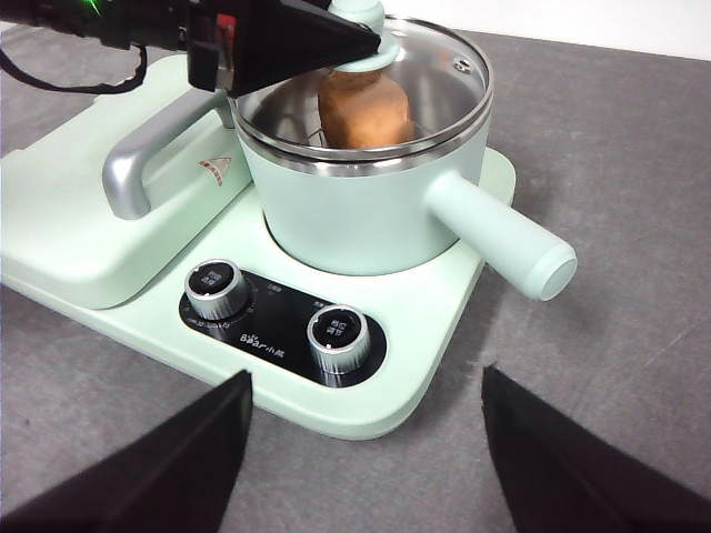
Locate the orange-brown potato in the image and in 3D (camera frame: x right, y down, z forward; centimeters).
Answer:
(366,106), at (0.1, -9.5, 30.0)

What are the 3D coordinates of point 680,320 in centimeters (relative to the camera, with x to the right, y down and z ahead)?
(21.6, 3.8, 34.4)

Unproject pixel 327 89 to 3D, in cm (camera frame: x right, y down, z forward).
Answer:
(-2.3, -10.9, 31.1)

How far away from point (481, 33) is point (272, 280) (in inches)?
20.07

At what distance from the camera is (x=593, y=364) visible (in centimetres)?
32.6

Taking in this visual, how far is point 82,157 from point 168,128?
96mm

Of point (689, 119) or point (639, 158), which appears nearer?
point (639, 158)

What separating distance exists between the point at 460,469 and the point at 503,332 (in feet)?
0.332

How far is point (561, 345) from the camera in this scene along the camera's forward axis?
1.107ft

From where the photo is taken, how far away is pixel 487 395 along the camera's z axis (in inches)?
4.46

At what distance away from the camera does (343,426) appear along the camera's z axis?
0.256 meters

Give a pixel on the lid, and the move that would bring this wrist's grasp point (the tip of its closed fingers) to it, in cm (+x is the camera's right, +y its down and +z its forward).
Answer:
(444, 57), offset (5.1, -16.5, 20.5)

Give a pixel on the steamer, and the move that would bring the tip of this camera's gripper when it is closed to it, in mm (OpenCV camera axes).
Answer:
(356,212), offset (-6, -59, 156)

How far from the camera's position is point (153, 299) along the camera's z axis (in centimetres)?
31.7

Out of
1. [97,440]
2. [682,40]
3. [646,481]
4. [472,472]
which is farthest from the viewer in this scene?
[682,40]

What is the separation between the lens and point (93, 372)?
0.348 metres

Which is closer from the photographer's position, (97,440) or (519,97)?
(97,440)

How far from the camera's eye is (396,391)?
0.867 feet

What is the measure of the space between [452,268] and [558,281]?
0.291 ft

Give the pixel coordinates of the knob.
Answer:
(361, 14)

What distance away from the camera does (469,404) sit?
1.033 feet
